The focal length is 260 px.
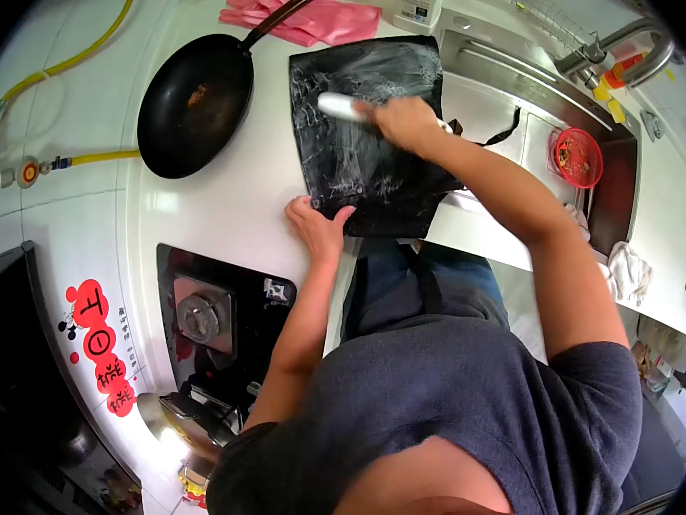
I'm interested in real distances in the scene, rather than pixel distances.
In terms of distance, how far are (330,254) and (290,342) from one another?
0.513ft

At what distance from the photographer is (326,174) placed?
18.41 inches

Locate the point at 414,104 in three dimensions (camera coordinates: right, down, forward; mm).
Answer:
(105, -225, 329)

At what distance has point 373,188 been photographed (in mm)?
451

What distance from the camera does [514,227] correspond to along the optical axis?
0.897ft

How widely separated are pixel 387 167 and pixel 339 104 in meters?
0.142

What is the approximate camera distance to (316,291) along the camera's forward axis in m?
0.419

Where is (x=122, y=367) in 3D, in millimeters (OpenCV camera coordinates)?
(-708, 342, 558)

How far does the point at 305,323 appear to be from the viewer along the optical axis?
0.403 m

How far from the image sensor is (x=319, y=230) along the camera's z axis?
1.432 ft

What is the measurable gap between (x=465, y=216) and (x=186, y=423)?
40.36 inches

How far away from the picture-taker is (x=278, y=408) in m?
0.271

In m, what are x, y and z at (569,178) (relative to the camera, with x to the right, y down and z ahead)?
(0.674, -0.245, 0.538)

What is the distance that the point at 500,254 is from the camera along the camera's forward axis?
44.5cm

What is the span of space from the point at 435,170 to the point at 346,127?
17.8cm

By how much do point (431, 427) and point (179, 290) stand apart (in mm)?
649

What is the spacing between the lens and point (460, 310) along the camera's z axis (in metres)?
0.348

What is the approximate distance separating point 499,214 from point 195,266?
0.987 meters
